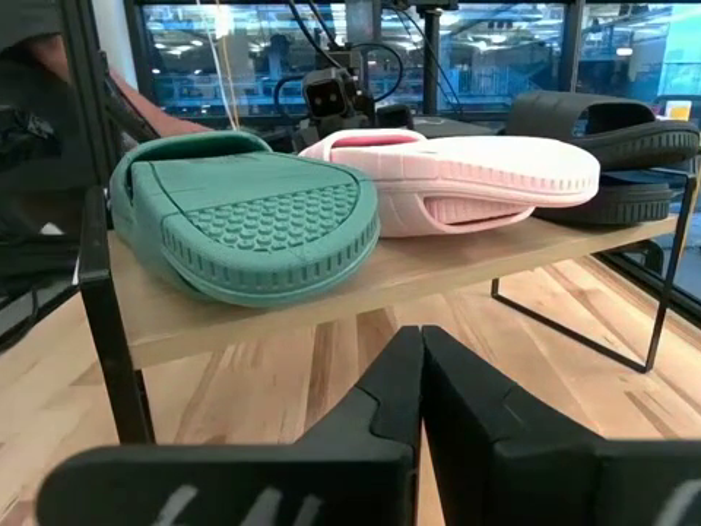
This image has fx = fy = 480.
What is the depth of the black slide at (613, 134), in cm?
32.5
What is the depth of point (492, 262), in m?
0.280
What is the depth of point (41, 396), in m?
0.400
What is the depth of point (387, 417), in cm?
6.4
